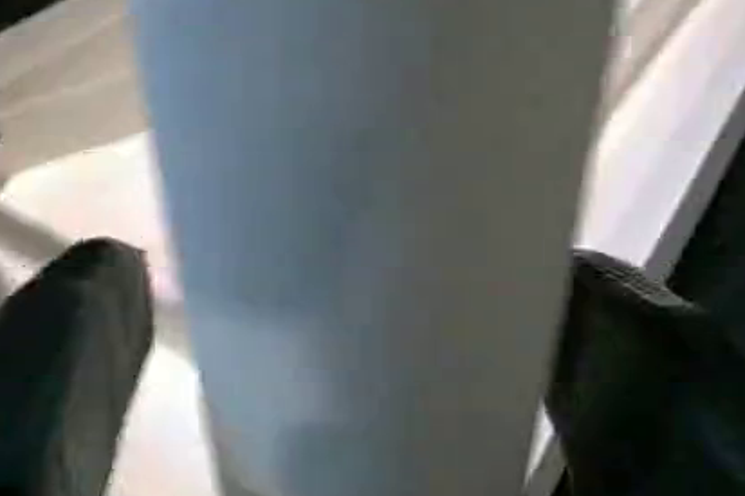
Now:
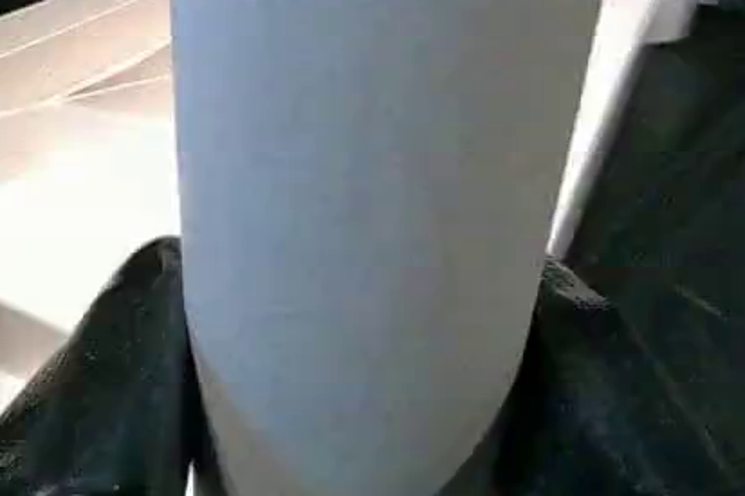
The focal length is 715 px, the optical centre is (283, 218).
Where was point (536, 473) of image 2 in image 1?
on the gripper
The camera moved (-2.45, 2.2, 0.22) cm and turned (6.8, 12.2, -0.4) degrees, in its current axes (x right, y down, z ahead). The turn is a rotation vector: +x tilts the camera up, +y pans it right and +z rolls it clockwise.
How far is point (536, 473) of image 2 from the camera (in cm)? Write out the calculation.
Same point in image 1: it moves with the camera, so can't triangulate
Depth by eye ≈ 6.7 cm
